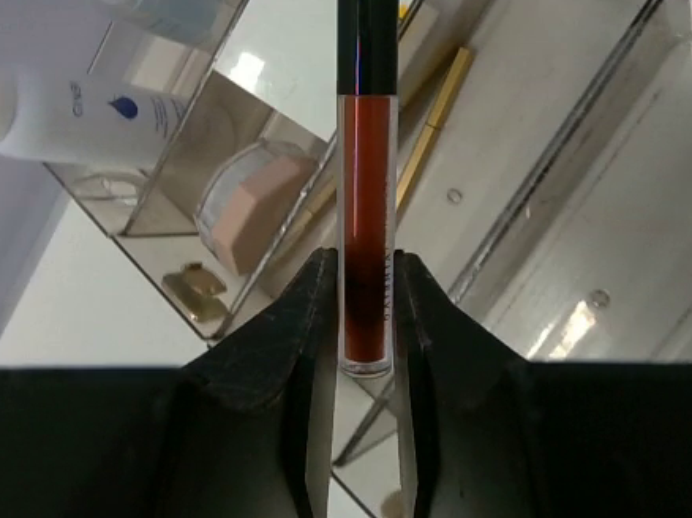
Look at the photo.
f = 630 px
Determine the physical width of the round pink compact. Say it as you would aloud.
Answer: four centimetres
distance from the gold pencil at pixel (432, 119) to the black cap at pixel (368, 8)? Say it as you would aloud.
Answer: eighteen centimetres
The round pink compact: how long? Say it as you would aloud.
Answer: six centimetres
For the black cap and the round pink compact, whose distance to the camera is larger?
Answer: the round pink compact
How much distance separates the camera from the gold pencil? Say it as you would aloud.
Answer: thirty centimetres
